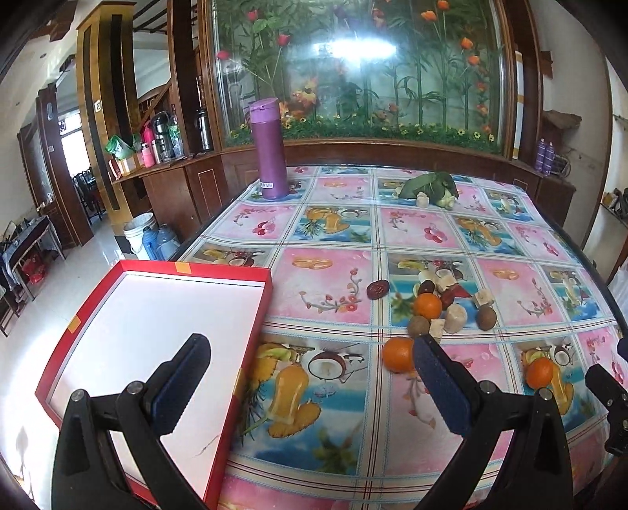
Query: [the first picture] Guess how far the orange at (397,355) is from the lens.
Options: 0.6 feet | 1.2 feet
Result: 0.6 feet
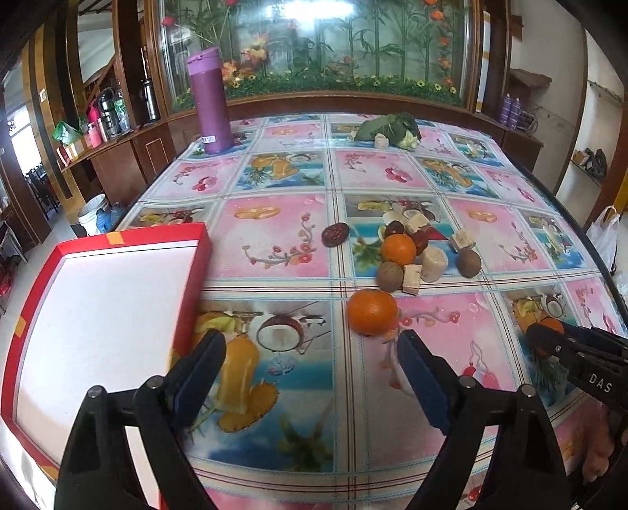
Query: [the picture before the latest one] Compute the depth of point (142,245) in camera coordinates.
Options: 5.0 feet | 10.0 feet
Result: 5.0 feet
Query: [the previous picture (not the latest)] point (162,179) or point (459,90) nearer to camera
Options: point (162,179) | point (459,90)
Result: point (459,90)
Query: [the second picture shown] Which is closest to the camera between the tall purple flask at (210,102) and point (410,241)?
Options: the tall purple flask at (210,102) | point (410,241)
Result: point (410,241)
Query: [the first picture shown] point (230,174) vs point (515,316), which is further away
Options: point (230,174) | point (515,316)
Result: point (230,174)
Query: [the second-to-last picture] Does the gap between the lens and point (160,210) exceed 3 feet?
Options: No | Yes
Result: Yes
